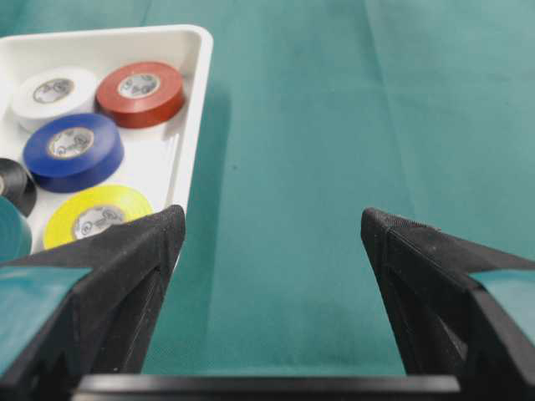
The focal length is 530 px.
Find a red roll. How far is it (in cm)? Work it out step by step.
Pixel: (142, 93)
Edge pixels: (96, 100), (182, 90)
Apparent span = sqrt((182 - 96)**2 + (100 - 90)**2) = 87 px
Real span ~ 7.4 cm
Distance from the camera = focal length * real span / apparent span = 530 * 7.4 / 87 = 45.1 cm
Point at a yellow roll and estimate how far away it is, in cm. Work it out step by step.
Pixel: (99, 208)
Edge pixels: (46, 228), (140, 193)
Apparent span = sqrt((140 - 46)**2 + (228 - 193)**2) = 100 px
Real span ~ 6.8 cm
Distance from the camera = focal length * real span / apparent span = 530 * 6.8 / 100 = 36.0 cm
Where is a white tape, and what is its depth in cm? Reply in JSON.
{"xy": [58, 92], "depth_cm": 48.3}
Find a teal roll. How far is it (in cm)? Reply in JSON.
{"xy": [15, 233], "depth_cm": 35.2}
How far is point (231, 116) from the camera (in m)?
0.462
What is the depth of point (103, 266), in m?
0.110
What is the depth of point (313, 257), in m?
0.353
